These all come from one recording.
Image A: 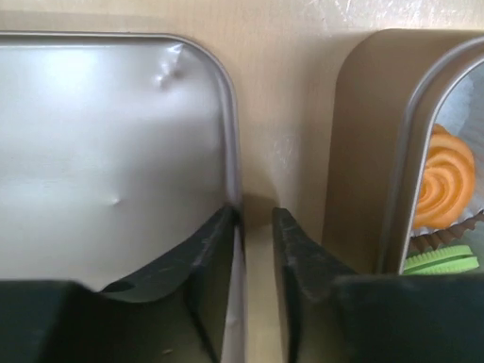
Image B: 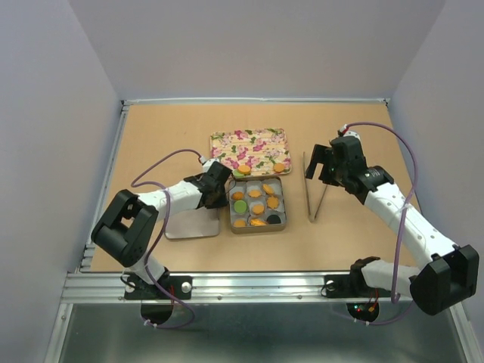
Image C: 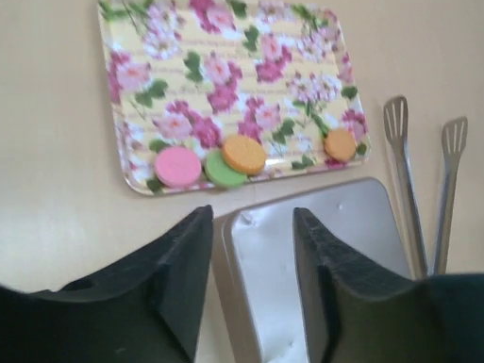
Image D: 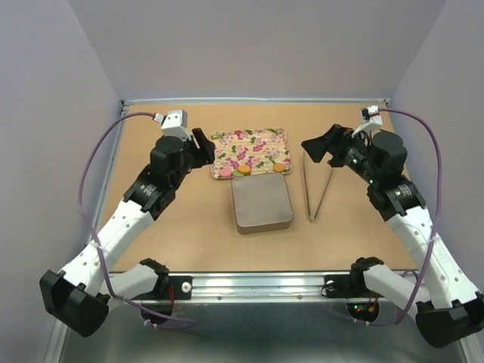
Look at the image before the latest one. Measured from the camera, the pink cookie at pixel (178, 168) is 356 mm away.
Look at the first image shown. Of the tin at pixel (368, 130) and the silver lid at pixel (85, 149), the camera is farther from the silver lid.
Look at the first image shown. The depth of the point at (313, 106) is 137 mm.
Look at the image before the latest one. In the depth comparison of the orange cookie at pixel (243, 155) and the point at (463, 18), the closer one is the orange cookie at pixel (243, 155).
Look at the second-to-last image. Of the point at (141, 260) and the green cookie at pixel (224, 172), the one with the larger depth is the green cookie at pixel (224, 172).
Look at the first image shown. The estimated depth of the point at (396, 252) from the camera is 98 mm.
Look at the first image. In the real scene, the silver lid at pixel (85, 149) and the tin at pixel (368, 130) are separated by 98 mm, point to point.
